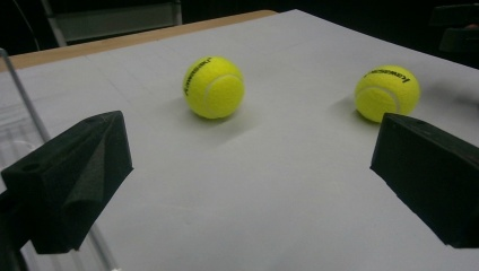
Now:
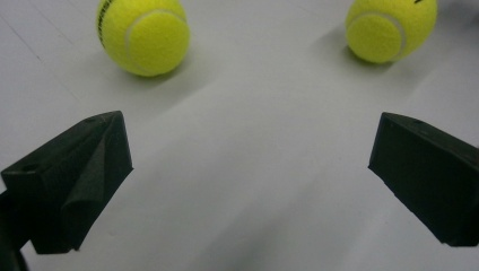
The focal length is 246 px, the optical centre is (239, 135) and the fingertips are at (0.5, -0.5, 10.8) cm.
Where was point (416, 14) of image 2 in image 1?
[404, 89]
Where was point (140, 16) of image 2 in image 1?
[218, 77]
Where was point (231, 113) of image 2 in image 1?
[271, 148]
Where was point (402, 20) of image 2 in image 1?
[395, 93]
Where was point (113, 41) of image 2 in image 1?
[197, 91]
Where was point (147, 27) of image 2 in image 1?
[221, 84]
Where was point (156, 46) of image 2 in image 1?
[224, 97]
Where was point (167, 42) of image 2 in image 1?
[232, 95]
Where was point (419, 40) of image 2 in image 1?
[409, 107]
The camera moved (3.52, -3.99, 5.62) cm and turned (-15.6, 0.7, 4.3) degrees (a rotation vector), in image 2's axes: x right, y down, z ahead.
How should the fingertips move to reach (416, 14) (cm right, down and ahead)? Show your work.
Match in image 1: (404, 89)
Lens distortion: small
With the camera's turn undone = (404, 89) rotated by (15.6, -0.7, -4.3) degrees = (409, 1)
Disparity in y = 1 - 14 = -13 px
Pixels from centre = 1 - 135 = -134 px
Depth = (focal length * move down - pixels from centre * move ahead) / disparity = (246 * (-3.99) - (-134) * 5.62) / (-13) = (-981.54 - (-753.08)) / (-13) = -228.46 / (-13) = 17.6 cm
Right of the camera ~ 12.8 cm
Down from the camera ~ -8.8 cm
From the fingertips = (right, down, depth) - fingertips = (12.8, -8.8, 17.6) - (0.5, -0.5, 10.8) = (12.3, -8.3, 6.8) cm
Between the fingers? no
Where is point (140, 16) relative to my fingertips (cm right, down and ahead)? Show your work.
Match in image 1: (218, 77)
Lens distortion: small
With the camera's turn undone = (218, 77) rotated by (15.6, -0.7, -4.3) degrees = (205, 1)
Disparity in x = 205 - 140 = 65 px
Pixels from centre = 205 - 239 = -34 px
Depth = (focal length * move right - pixels from centre * move ahead) / disparity = (246 * 3.52 - (-34) * 5.62) / 65 = (865.92 - (-191.08)) / 65 = 1057 / 65 = 16.3 cm
Right of the camera = (x - centre x) * depth / focal length = (140 - 239) * 16.3 / 246 = -6.6 cm
Down from the camera = (y - centre y) * depth / focal length = (16 - 135) * 16.3 / 246 = -7.9 cm
From the fingertips = (right, down, depth) - fingertips = (-6.6, -7.9, 16.3) - (0.5, -0.5, 10.8) = (-7.1, -7.4, 5.5) cm
Between the fingers? no
